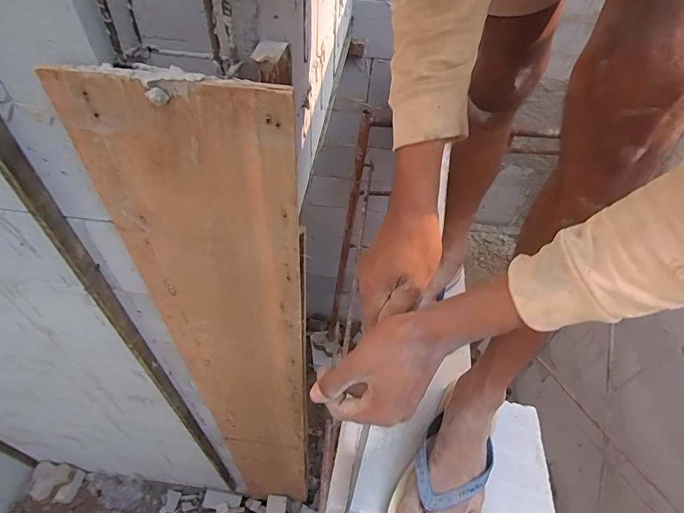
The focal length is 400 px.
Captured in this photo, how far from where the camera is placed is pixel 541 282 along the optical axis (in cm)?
28.2

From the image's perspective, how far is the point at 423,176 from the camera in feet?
1.15

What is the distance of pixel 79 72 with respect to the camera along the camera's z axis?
1.483 ft

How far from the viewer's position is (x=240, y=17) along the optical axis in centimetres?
48.8

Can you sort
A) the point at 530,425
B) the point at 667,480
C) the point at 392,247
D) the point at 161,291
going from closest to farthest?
1. the point at 392,247
2. the point at 530,425
3. the point at 161,291
4. the point at 667,480

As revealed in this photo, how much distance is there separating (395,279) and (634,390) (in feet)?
5.73

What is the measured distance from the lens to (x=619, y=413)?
1.63 m

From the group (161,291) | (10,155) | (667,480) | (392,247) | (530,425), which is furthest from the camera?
(667,480)

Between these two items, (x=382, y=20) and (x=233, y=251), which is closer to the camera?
(x=233, y=251)

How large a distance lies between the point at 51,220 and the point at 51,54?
290 millimetres

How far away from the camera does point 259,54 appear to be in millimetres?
481

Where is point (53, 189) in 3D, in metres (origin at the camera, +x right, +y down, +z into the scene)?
(-0.454, -0.106, 0.623)

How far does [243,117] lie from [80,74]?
18.5 centimetres

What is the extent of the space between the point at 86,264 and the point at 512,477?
794mm

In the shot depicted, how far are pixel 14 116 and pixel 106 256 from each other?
10.73 inches

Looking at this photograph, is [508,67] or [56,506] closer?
[508,67]

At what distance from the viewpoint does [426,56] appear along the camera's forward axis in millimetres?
332

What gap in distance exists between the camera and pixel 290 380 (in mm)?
1009

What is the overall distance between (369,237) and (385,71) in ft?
2.24

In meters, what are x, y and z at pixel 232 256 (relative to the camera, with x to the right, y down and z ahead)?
(-0.183, 0.001, 0.667)

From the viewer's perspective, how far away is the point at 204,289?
0.73 metres

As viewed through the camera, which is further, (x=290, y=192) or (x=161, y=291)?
(x=161, y=291)

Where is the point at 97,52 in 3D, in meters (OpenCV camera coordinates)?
(-0.279, -0.233, 0.458)
